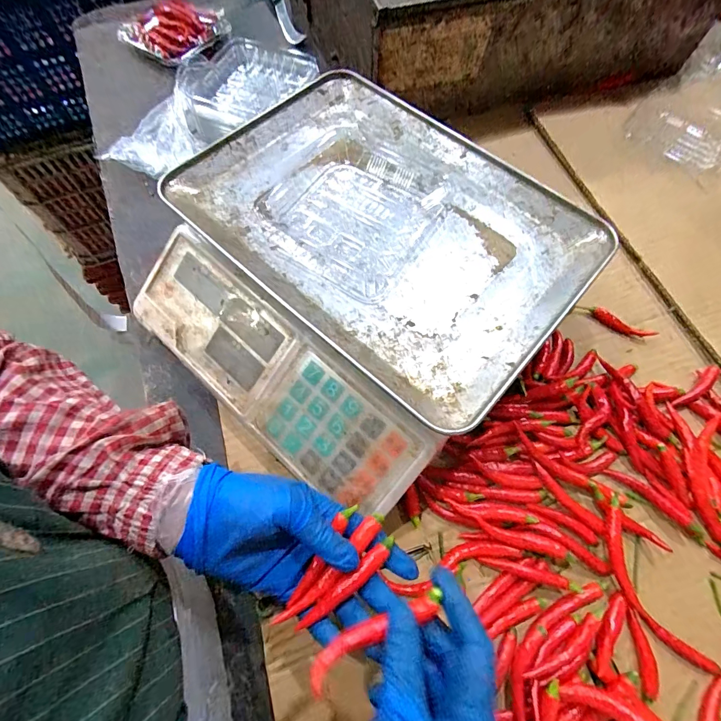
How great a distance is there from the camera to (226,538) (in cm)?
22.5

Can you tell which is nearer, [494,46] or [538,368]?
[538,368]

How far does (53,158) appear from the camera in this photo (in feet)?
2.81

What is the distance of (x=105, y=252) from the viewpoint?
109.9 cm

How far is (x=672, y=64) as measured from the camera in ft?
1.77

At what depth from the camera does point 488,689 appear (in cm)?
18.1

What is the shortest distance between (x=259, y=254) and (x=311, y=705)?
0.34m

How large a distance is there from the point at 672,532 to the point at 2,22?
3.968ft

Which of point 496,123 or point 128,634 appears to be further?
point 496,123

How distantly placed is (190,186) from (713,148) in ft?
2.10

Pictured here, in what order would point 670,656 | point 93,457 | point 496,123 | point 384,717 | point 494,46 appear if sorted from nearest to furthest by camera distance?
point 384,717, point 93,457, point 670,656, point 494,46, point 496,123

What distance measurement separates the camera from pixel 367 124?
375 millimetres

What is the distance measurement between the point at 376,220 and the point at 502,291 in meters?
0.12

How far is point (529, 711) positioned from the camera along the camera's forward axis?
10.65 inches

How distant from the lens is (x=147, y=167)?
19.14 inches

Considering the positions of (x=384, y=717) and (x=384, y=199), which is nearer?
(x=384, y=717)

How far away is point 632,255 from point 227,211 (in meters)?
0.43

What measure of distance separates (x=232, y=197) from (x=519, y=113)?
0.45m

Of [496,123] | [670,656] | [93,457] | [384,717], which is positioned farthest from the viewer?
[496,123]

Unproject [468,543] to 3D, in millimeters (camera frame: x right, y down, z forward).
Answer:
(90, 152, 315)

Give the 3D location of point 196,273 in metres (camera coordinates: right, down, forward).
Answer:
(-0.154, -0.081, 0.357)

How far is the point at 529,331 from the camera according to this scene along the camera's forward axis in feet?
0.93

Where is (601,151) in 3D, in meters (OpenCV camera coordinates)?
(0.295, -0.255, 0.465)
